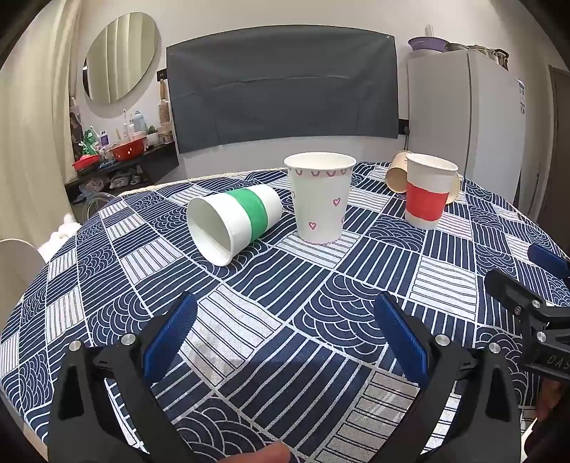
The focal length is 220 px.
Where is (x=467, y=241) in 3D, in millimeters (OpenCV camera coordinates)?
(249, 13, 221)

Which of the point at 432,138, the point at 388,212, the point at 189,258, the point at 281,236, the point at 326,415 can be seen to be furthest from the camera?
the point at 432,138

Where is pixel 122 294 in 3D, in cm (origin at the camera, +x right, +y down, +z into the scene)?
(-17.5, 6.7, 18.2)

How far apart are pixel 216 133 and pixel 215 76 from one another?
0.295 m

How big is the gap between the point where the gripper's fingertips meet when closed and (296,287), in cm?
6.2

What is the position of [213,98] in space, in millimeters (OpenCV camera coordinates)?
(-338, -638, 865)

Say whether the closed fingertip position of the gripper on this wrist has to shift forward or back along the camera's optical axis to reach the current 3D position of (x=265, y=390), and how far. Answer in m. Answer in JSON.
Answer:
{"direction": "back", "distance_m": 0.020}

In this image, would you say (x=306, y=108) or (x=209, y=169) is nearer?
(x=306, y=108)

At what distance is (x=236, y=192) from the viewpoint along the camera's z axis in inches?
8.60

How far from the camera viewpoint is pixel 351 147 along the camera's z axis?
102.6 centimetres

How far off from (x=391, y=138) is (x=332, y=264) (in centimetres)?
108.8

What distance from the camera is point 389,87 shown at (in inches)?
33.71

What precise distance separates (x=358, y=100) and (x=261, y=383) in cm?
114.4

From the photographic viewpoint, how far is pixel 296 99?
89.2 centimetres

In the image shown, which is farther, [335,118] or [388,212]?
[335,118]

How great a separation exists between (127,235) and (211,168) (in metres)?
0.845

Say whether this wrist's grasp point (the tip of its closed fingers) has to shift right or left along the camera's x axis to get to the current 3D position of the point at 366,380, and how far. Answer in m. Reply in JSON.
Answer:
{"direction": "right", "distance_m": 0.053}

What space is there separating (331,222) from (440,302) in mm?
137

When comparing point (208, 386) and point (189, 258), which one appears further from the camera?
point (189, 258)

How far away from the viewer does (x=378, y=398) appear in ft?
0.320

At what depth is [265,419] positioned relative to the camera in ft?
0.305

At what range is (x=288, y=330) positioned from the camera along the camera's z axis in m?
0.152

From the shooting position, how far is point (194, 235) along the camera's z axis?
0.756 ft

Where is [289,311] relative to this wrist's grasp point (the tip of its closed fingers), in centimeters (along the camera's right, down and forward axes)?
(0.4, 2.9, 3.7)

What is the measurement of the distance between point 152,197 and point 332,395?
488 mm

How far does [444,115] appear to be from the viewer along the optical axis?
65.8cm

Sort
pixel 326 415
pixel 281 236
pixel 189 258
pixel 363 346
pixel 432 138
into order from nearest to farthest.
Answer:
pixel 326 415 → pixel 363 346 → pixel 189 258 → pixel 281 236 → pixel 432 138
